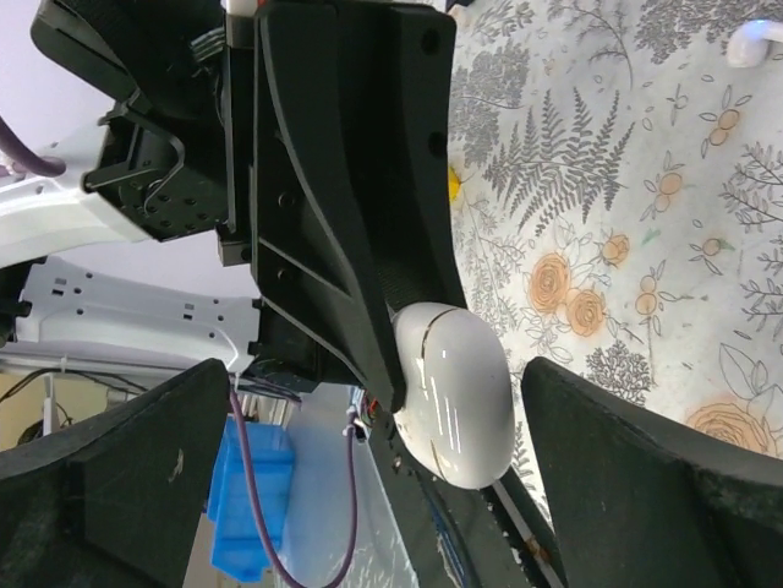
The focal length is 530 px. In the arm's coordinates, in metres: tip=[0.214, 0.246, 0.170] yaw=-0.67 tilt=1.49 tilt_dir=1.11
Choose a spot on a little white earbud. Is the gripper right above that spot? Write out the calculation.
Little white earbud: pixel (760, 31)
Where the gripper would land: (407, 369)
Gap right in the image ~ 0.055 m
Gap up in the image ~ 0.147 m
Image right, in the arm's axes = (cos(yaw), sin(yaw)) = (cos(-0.67), sin(-0.67)) = (0.784, -0.621)
Image up, in the arm's axes = (-sin(yaw), cos(yaw)) = (0.621, 0.784)
Move = gap right * image right + gap up * image up = 0.055 * (0.784, -0.621) + 0.147 * (0.621, 0.784) = (0.134, 0.081) m
Goal = tip + move = (0.214, 0.246) + (0.134, 0.081) = (0.348, 0.327) m
Length of the move = sqrt(0.134**2 + 0.081**2) = 0.157 m
Lined up (within 0.02 m)? 0.157 >= 0.02, so no
